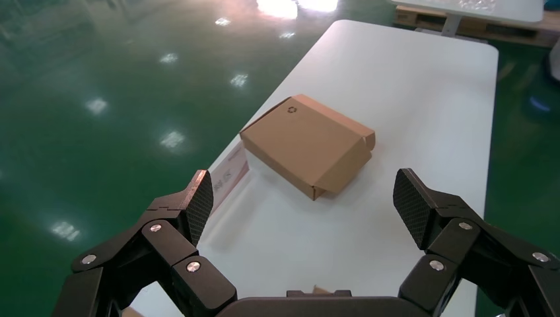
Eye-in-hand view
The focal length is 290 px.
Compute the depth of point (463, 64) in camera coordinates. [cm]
about 78.7 cm

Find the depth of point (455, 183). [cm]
about 55.3 cm

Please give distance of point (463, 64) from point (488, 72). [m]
about 0.063 m

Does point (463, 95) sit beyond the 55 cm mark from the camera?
yes

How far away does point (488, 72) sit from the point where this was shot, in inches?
about 29.8 in

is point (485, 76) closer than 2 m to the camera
yes

